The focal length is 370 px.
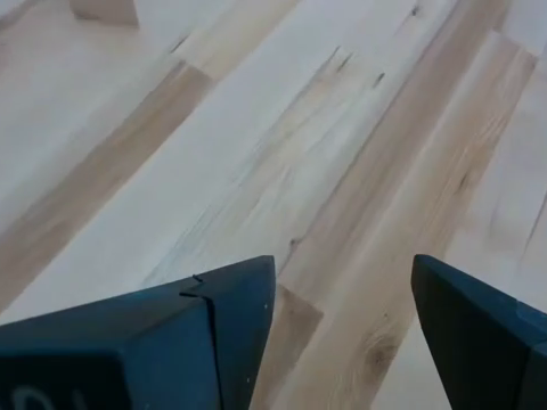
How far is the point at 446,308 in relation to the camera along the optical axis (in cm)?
8.0

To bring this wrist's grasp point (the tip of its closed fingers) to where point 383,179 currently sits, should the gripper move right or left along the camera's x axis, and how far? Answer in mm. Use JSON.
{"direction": "right", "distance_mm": 48}

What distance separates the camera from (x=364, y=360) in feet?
0.62

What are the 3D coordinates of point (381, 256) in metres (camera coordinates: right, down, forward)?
(0.063, 0.030, 0.210)

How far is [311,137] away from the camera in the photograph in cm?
23.4

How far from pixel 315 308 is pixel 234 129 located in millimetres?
117

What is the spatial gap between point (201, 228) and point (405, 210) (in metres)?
0.12

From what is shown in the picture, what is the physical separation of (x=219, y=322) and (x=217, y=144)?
17.0 centimetres

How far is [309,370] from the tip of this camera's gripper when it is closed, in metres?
0.10

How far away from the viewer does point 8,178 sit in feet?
0.69

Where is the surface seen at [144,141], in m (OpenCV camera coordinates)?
(-0.075, -0.037, 0.224)

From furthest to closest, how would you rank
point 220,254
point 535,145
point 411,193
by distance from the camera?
point 535,145 → point 411,193 → point 220,254

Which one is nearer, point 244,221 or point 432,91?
point 244,221

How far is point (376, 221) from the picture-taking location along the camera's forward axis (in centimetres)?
21.7

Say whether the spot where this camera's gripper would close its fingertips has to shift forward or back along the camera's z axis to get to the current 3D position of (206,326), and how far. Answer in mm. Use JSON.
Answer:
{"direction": "back", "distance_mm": 41}

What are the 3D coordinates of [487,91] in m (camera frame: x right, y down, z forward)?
(0.158, -0.084, 0.258)

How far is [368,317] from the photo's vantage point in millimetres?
198

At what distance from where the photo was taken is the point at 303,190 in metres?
0.22

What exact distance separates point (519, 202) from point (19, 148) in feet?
1.00

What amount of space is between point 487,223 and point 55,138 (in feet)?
0.86

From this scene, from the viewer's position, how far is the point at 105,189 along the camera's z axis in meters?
0.21

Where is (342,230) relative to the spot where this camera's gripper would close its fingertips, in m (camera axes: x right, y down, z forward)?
(0.020, -0.005, 0.106)

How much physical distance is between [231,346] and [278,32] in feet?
0.79

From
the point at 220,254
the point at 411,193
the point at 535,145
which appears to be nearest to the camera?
the point at 220,254

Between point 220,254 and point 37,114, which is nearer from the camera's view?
point 220,254

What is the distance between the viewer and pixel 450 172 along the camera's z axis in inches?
9.15

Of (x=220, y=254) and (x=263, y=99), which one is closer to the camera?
(x=220, y=254)
